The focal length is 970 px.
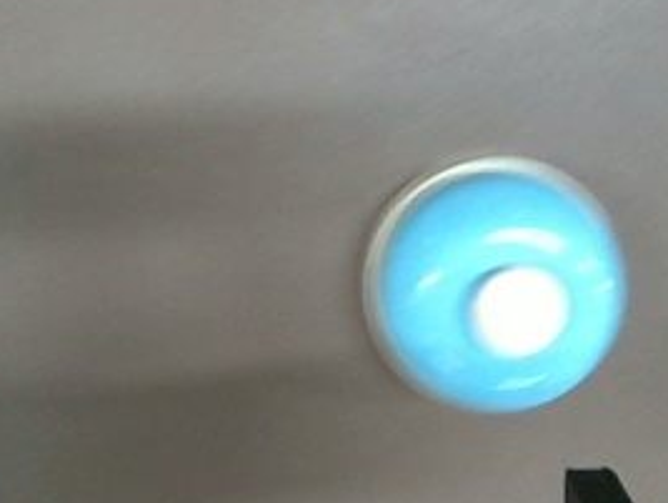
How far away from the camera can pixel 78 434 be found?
258 mm

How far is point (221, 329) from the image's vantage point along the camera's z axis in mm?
255

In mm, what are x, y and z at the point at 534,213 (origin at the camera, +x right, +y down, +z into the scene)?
(46, -9, 221)

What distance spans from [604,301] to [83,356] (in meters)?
0.131

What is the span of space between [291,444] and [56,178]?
0.092m

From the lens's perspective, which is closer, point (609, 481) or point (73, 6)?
point (609, 481)

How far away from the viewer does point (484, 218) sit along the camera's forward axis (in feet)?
0.726

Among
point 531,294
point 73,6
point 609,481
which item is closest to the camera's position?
point 609,481

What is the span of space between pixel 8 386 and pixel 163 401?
4.0 cm

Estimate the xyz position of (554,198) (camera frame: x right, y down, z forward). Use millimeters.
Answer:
(51, -13, 225)

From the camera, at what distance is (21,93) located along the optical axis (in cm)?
24.4

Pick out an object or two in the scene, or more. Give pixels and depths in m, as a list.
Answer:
- blue bell (496, 284): 0.215 m

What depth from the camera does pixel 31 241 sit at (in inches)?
9.84

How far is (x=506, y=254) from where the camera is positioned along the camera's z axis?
8.60 inches

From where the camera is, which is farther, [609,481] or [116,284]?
[116,284]

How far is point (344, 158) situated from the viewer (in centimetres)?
24.9

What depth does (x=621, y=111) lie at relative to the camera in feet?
0.815

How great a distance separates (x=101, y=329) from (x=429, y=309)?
88mm
